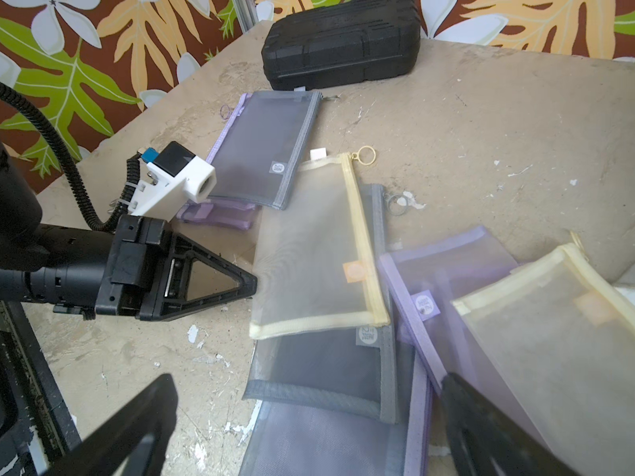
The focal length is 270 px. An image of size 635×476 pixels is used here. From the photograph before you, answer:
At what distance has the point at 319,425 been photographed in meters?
0.200

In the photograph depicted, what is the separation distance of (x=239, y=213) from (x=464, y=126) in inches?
12.31

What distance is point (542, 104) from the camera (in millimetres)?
352

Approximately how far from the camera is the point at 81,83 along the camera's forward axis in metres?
0.485

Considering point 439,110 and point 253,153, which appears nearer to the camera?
point 253,153

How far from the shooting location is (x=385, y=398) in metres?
0.198

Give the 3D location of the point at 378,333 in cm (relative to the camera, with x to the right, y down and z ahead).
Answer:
(4.9, 7.2, 21.9)

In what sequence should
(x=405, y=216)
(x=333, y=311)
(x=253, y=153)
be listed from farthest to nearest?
(x=253, y=153), (x=405, y=216), (x=333, y=311)

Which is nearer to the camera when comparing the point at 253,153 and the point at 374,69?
the point at 253,153

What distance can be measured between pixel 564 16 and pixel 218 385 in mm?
615

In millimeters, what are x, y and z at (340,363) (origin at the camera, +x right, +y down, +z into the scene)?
(18, 94, 216)

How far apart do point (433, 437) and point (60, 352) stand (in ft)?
1.273

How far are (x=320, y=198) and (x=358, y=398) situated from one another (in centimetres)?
20.8

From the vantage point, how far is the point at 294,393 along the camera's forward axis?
0.206 meters

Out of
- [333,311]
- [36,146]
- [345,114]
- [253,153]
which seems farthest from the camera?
[36,146]

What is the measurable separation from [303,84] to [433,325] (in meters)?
0.400

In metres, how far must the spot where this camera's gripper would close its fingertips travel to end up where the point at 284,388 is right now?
0.130

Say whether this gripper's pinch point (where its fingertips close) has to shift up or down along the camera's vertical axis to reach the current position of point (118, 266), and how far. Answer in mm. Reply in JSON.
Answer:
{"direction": "up", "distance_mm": 33}

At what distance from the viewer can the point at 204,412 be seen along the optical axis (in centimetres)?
23.5

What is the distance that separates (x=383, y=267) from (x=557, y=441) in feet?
0.476

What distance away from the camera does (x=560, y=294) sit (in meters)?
0.208

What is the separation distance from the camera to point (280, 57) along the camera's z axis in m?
0.418

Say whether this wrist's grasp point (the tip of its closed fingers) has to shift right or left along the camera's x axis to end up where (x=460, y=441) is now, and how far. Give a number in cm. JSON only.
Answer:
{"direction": "right", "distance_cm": 4.8}

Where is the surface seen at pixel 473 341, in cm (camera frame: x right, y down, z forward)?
(11.9, 7.4, 20.9)

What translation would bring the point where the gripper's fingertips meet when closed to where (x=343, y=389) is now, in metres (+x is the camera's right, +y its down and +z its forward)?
(0.023, 0.058, 0.110)

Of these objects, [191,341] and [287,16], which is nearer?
[191,341]

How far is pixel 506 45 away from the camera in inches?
17.28
